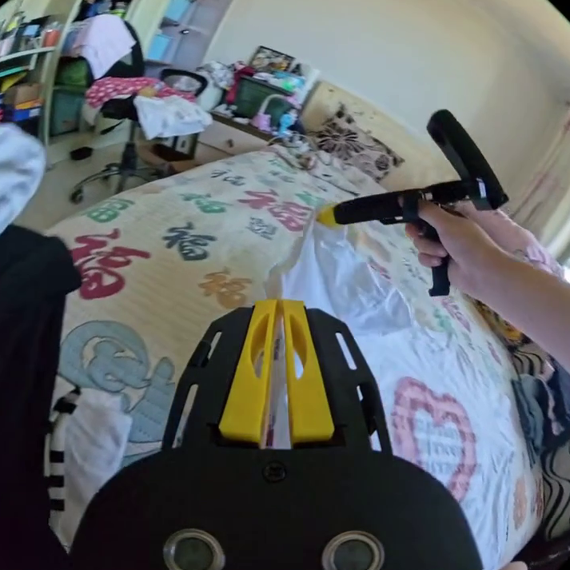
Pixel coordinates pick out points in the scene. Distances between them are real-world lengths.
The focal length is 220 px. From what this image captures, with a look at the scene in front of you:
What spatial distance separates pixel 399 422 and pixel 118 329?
491mm

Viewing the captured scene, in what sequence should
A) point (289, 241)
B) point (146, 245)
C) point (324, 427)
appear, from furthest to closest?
point (289, 241)
point (146, 245)
point (324, 427)

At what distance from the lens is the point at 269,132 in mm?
1698

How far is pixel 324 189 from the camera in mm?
1236

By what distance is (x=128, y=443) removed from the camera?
17.3cm

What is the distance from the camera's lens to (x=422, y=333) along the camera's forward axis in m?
0.584

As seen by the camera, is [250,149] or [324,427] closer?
[324,427]

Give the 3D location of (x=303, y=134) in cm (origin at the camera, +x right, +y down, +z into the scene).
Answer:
(17.3, -138.7, 181.4)

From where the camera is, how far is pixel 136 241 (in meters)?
0.382

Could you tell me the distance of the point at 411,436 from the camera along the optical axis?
0.323 m

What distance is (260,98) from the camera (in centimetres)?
162.1

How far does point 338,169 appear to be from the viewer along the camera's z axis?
62.79 inches

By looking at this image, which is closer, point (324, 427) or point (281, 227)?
point (324, 427)

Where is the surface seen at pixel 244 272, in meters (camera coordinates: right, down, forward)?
(-0.082, -0.026, 0.446)

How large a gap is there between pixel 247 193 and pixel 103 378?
0.685m

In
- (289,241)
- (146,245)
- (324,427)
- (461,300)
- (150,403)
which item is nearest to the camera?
(324,427)

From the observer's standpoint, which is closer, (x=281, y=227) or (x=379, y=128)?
(x=281, y=227)

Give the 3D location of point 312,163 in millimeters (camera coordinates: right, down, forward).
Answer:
(194, -839, 1423)

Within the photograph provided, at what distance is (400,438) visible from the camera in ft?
1.019

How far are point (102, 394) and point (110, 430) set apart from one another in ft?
0.153

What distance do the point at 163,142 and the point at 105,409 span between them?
2.356 m

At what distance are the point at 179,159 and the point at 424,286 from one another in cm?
204.3

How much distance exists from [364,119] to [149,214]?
2.312 meters
